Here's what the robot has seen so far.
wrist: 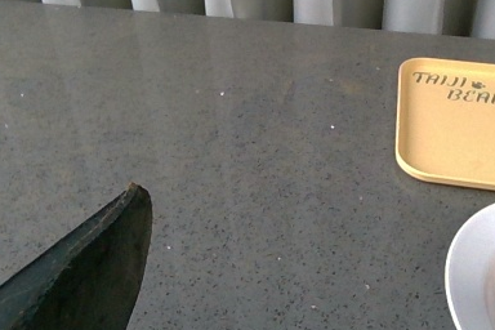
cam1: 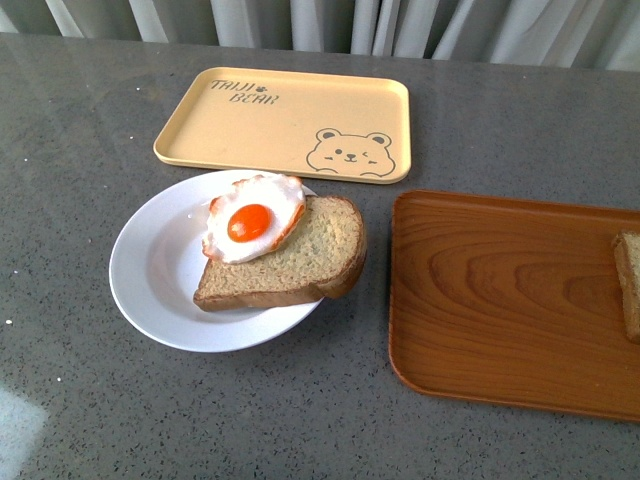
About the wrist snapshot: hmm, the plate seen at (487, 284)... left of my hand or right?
Right
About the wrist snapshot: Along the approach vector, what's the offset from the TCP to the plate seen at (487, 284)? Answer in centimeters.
16.7 centimeters
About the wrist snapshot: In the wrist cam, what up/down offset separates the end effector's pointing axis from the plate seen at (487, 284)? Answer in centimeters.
22.4 centimeters down
